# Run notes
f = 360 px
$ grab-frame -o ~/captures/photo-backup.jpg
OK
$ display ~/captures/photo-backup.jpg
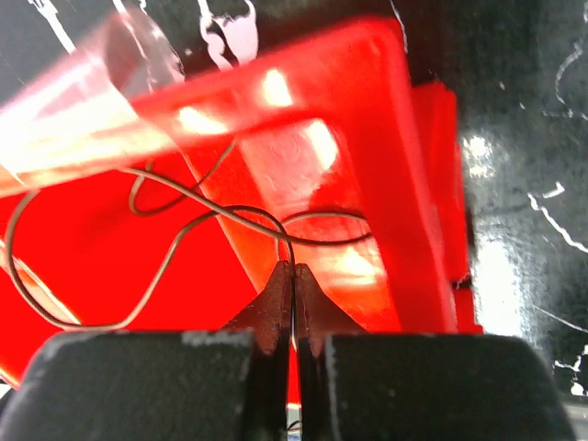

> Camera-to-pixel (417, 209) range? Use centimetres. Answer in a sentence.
I'd estimate 5.1 cm.
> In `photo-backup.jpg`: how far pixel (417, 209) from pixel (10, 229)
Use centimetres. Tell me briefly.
~11.1 cm
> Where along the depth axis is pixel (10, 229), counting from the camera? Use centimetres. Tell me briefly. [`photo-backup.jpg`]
Approximately 10.1 cm.
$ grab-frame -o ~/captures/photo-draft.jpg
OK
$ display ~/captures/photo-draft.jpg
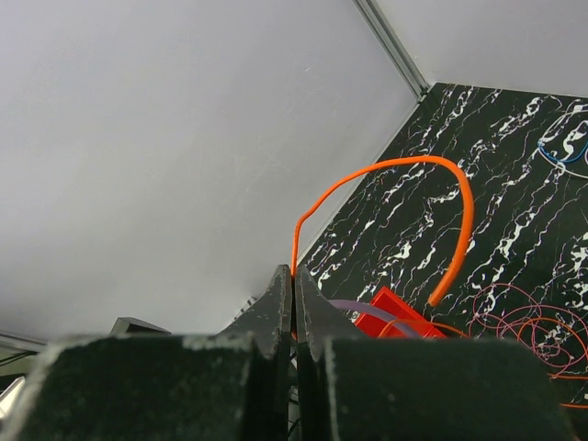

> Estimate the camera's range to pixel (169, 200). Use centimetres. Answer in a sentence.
The depth is 78.0 cm.
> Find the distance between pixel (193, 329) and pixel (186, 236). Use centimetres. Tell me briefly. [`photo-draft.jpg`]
Straight line: 27.5 cm.
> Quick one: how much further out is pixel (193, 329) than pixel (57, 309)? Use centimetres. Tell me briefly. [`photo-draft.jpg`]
About 18.7 cm further away.
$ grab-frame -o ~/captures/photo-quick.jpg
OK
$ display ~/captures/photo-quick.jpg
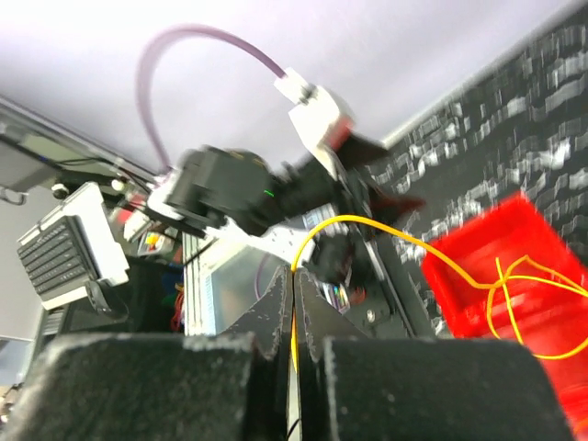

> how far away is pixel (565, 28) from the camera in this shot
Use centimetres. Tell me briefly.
Close to 61.6 cm.
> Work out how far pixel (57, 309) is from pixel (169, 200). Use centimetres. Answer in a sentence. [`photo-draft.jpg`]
I get 33.2 cm.
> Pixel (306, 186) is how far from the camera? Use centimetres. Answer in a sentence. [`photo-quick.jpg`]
Its depth is about 37.9 cm.
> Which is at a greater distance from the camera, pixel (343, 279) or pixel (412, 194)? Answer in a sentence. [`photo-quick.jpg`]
It's pixel (412, 194).
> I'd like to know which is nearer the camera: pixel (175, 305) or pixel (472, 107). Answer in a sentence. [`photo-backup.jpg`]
It's pixel (472, 107).
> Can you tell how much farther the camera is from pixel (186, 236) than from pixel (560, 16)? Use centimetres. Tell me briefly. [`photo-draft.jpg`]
28.9 cm behind.
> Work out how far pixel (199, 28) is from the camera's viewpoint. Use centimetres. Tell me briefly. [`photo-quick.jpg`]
About 59.5 cm.
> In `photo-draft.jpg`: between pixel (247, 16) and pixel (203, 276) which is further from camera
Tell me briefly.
Looks like pixel (203, 276).
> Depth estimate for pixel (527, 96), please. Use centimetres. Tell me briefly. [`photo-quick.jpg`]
Somewhere near 61.2 cm.
